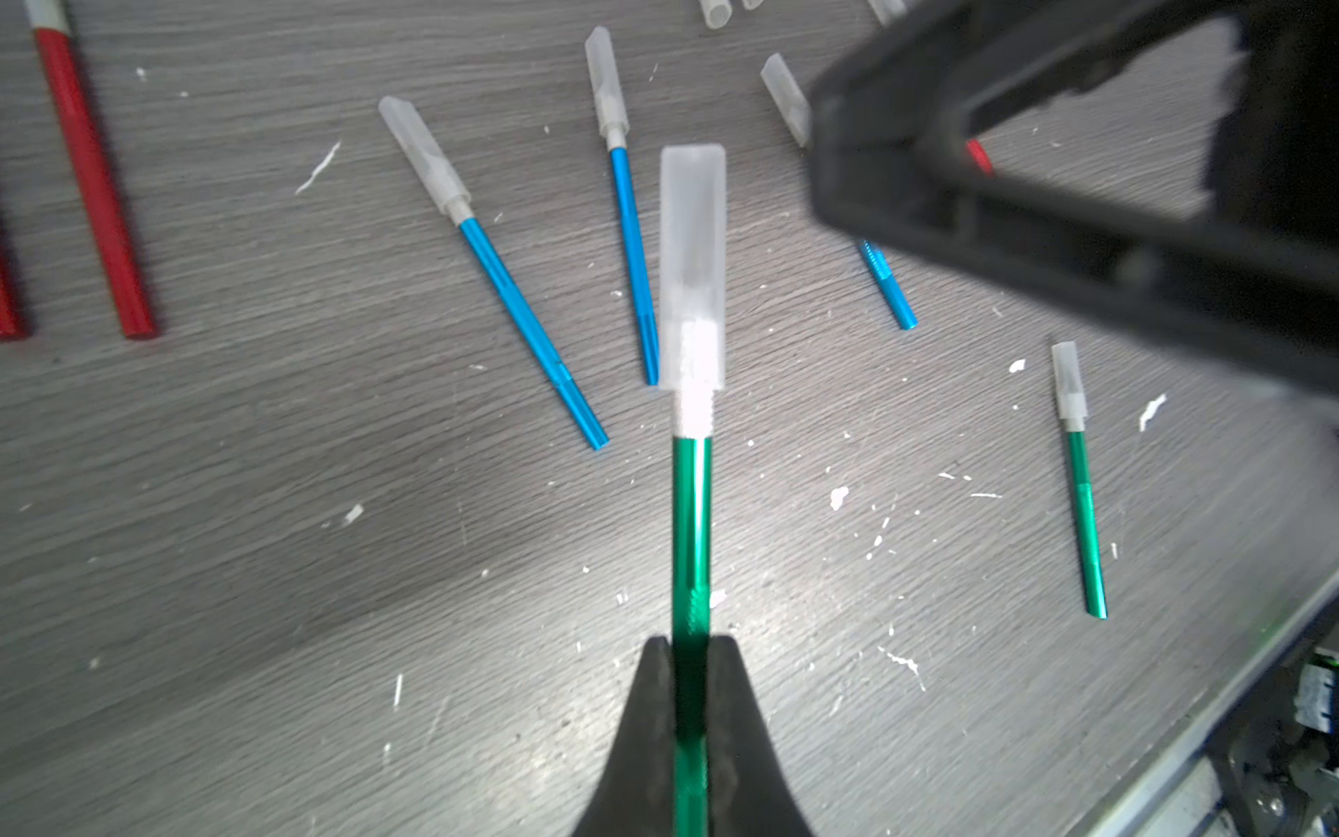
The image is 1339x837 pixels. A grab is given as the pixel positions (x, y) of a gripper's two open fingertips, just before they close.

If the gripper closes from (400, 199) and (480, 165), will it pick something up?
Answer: Yes

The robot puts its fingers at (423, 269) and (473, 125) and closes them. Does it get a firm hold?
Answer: No

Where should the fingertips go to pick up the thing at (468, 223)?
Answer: [[416, 213], [484, 183]]

